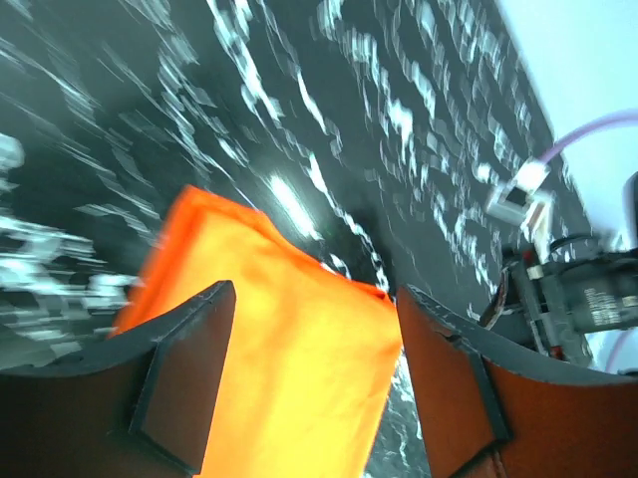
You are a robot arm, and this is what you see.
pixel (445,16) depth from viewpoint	17.4 in
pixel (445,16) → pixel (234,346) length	16.7 in
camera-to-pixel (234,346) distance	10.9 in
